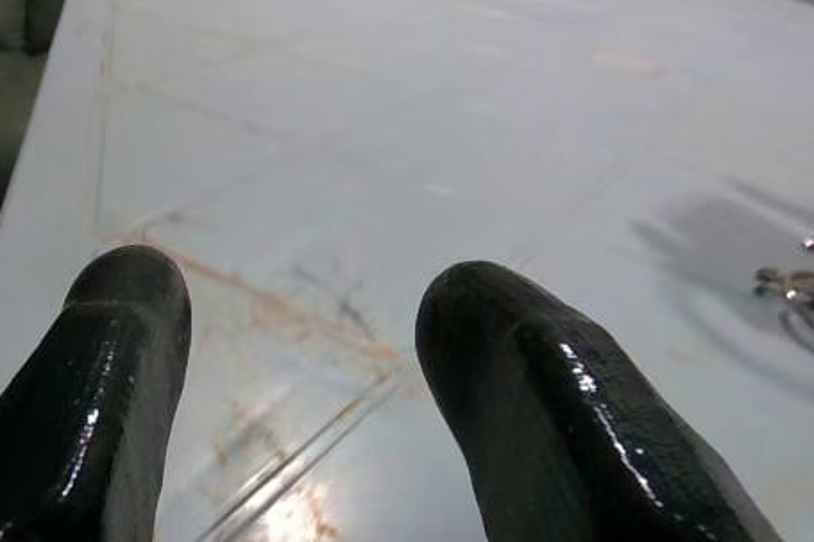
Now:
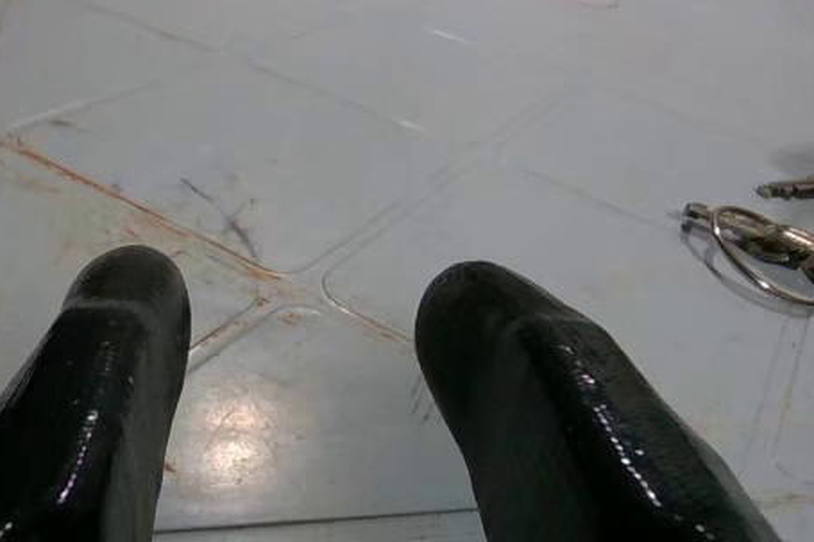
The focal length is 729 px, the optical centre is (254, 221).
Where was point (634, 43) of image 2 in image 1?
[682, 110]
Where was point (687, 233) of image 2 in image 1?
[760, 297]
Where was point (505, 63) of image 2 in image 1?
[563, 137]
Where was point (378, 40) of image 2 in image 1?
[443, 121]
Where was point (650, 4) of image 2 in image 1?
[692, 68]
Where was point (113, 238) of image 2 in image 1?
[243, 325]
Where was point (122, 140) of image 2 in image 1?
[233, 231]
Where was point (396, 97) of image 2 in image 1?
[468, 177]
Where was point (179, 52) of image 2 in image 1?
[266, 144]
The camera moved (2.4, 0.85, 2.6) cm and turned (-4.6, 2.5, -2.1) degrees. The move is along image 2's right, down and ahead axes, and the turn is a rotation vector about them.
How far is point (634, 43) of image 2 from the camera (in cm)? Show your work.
In image 1: (682, 110)
Lens distortion: small
Without the rotation = (682, 110) rotated by (4.6, -2.5, 2.1) degrees = (651, 68)
Shift in y = 68 − 43 = 25 px
Pixels from centre = 68 − 221 = -153 px
Depth = (focal length × move down − pixels from centre × move ahead) / shift = (729 × 0.85 − (-153) × 2.6) / 25 = (619.65 − (-397.8)) / 25 = 1017.45 / 25 = 40.7 cm
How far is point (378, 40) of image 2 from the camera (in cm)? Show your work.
In image 1: (443, 121)
Lens distortion: small
Without the rotation = (443, 121) rotated by (4.6, -2.5, 2.1) degrees = (416, 68)
Shift in x = 416 − 378 = 38 px
Pixels from centre = 416 − 254 = 162 px
Depth = (focal length × move right − pixels from centre × move ahead) / shift = (729 × 2.4 − 162 × 2.6) / 38 = (1749.6 − 421.2) / 38 = 1328.4 / 38 = 35.0 cm
